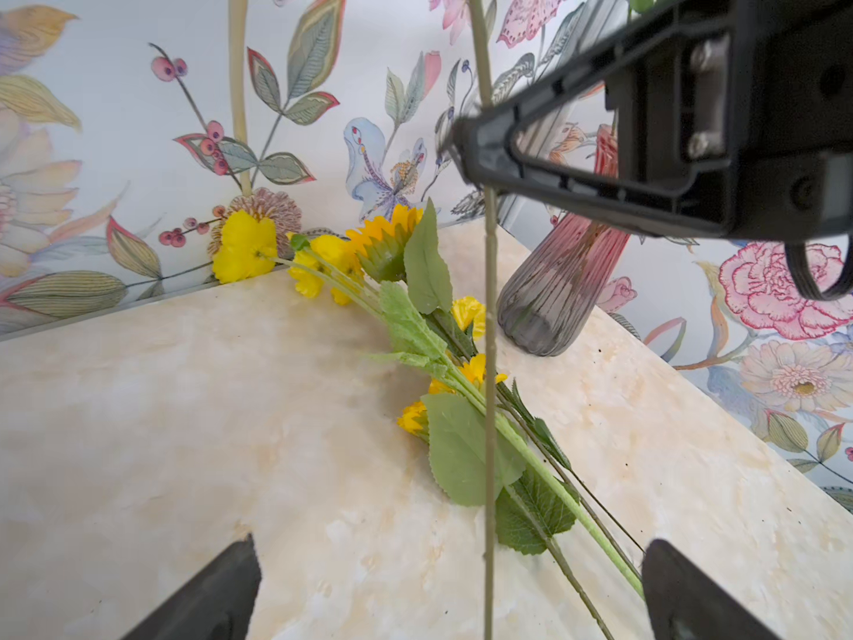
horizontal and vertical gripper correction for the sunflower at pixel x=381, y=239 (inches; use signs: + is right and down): [-2.4, -0.3]
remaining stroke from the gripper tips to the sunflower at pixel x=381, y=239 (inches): 10.9
